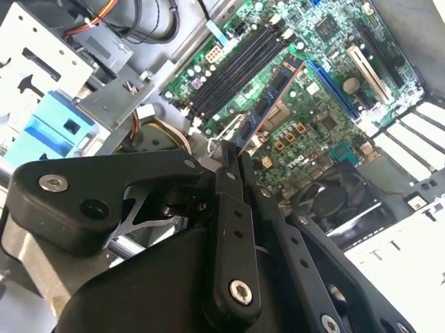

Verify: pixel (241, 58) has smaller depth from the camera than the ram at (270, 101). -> No
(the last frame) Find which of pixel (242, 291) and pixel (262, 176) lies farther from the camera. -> Pixel (262, 176)
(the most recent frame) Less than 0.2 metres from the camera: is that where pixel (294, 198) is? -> No
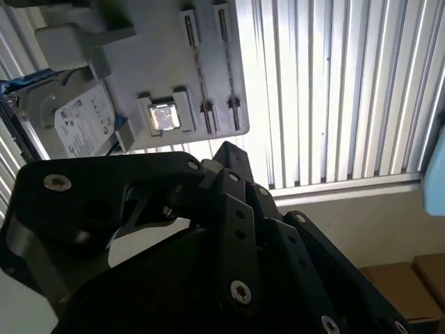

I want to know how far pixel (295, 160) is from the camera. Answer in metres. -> 0.402 metres
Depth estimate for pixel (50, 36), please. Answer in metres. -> 0.190 metres
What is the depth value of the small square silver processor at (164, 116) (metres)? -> 0.348 metres
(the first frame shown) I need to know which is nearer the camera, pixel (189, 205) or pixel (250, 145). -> Pixel (189, 205)
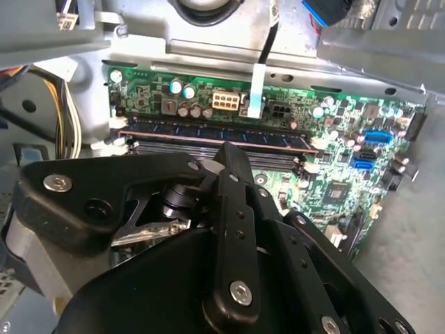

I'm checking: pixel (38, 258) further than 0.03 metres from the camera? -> Yes
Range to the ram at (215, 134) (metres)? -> 0.191 metres
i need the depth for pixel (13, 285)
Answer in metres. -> 0.135 metres
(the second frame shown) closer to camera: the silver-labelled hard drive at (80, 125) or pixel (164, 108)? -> The silver-labelled hard drive at (80, 125)
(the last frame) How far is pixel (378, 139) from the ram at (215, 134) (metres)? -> 0.135 metres
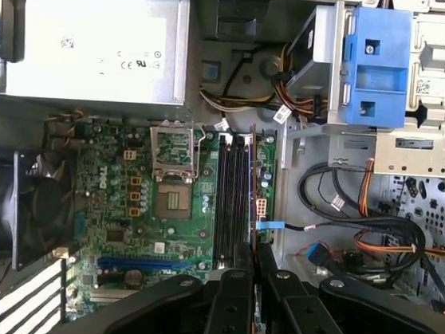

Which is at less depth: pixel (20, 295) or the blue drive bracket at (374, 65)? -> The blue drive bracket at (374, 65)
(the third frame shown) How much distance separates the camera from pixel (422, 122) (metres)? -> 0.215 metres
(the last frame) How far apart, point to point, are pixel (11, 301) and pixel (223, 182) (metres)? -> 0.236 metres
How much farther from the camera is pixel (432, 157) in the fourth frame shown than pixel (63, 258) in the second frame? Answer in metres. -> 0.165 metres
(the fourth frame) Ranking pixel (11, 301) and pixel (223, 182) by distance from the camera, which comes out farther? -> Pixel (223, 182)
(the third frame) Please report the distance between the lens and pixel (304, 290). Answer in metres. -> 0.071 metres
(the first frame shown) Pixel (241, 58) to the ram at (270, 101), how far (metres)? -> 0.208 metres
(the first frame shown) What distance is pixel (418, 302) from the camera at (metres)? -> 0.582 metres
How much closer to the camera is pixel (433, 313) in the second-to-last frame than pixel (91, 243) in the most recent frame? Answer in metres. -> 0.184 metres
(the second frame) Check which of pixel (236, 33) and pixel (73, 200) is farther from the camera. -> Pixel (236, 33)
